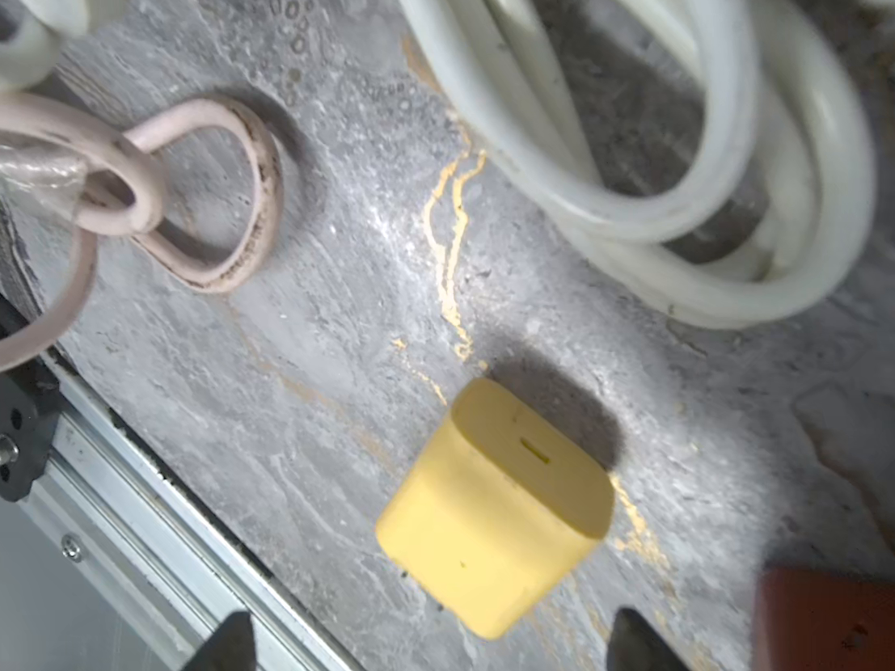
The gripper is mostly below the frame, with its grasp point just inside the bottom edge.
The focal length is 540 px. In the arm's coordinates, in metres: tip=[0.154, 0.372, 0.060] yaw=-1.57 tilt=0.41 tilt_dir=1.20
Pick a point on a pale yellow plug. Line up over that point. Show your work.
Pale yellow plug: at (495, 517)
Where the gripper would land: (489, 544)
Offset right in the image ≈ 0.001 m
Offset up in the image ≈ 0.007 m
Image right, in the arm's axes = (cos(yaw), sin(yaw)) = (cos(-1.57), sin(-1.57)) = (0.001, -1.000)
Image up, in the arm's axes = (-sin(yaw), cos(yaw)) = (1.000, 0.001)
Move = offset right × image right + offset up × image up = 0.001 × (0.001, -1.000) + 0.007 × (1.000, 0.001) = (0.007, -0.001) m
New position = tip + move = (0.154, 0.372) + (0.007, -0.001) = (0.161, 0.371) m
Length of the move = √(0.007² + (-0.001)²) = 0.007 m
Already lined up (within 0.02 m)? 0.007 < 0.02, so yes
